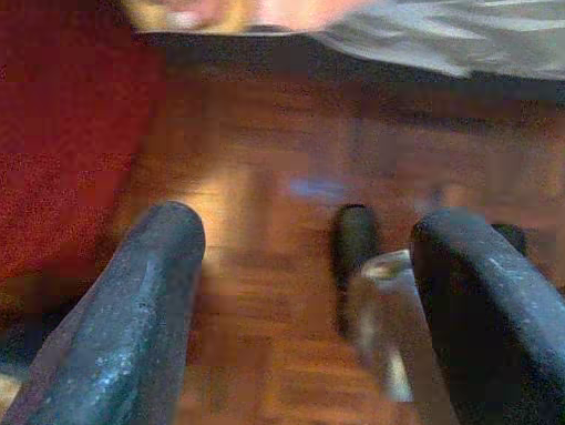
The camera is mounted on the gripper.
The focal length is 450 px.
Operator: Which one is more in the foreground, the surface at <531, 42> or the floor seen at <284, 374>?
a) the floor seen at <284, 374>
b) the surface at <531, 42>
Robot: b)
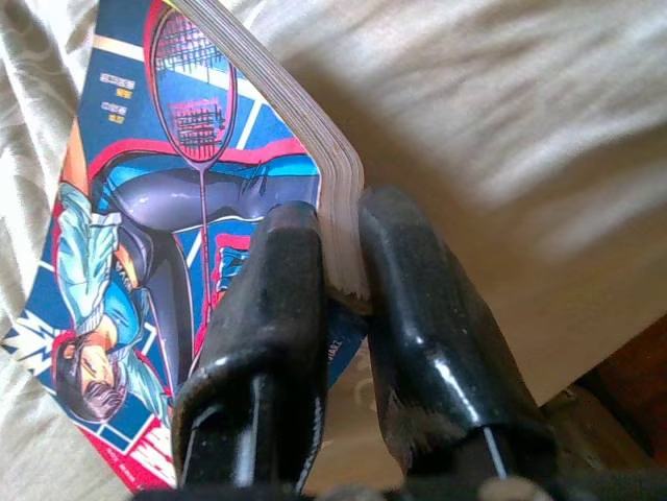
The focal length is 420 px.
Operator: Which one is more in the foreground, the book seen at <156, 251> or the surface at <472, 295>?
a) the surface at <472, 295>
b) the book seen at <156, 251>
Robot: a)
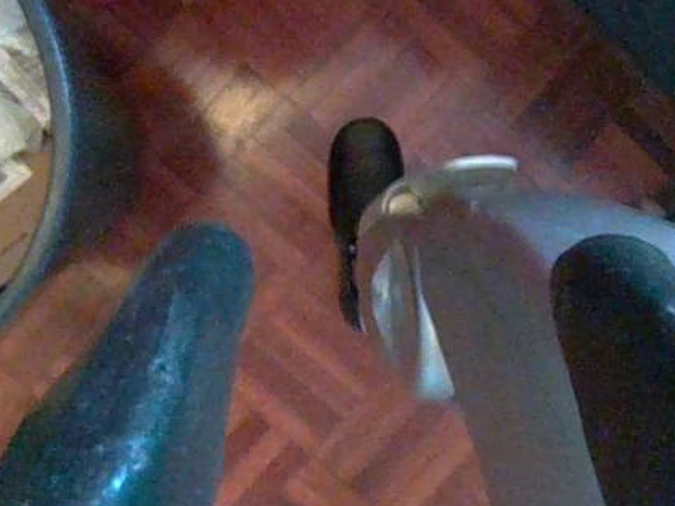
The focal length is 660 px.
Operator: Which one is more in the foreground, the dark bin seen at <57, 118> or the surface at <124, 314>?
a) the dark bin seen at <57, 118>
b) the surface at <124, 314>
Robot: b)
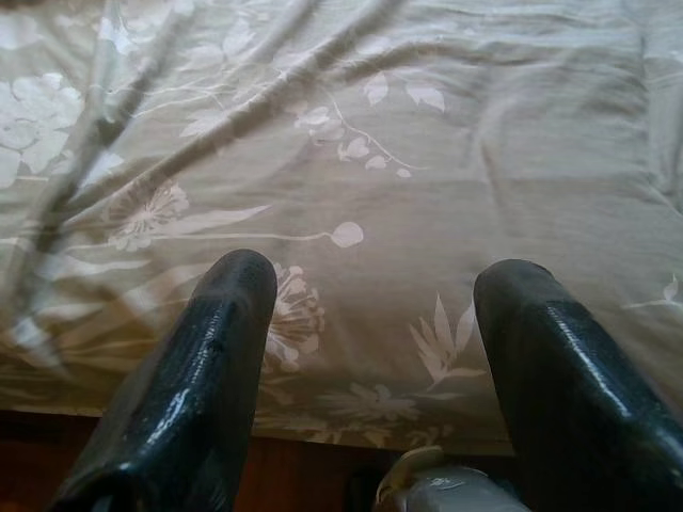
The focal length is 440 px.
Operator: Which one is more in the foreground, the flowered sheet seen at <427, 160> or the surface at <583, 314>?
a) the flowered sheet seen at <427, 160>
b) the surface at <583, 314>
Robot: b)
